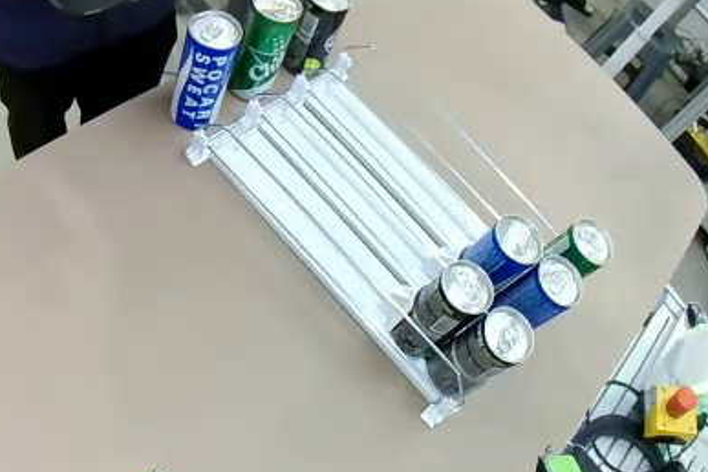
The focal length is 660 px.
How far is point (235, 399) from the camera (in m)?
0.59
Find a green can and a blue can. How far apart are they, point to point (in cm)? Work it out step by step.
Green can: pixel (277, 11), depth ≈ 62.5 cm
Blue can: pixel (213, 32), depth ≈ 59.5 cm
Gap in the image plane ≈ 6.9 cm
Depth gap = 62.5 - 59.5 = 3.0 cm
Distance = √(gap in the image plane² + depth gap²) = √(6.9² + 3.0²) = 7.5 cm
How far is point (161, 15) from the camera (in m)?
0.96
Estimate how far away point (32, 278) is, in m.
0.58
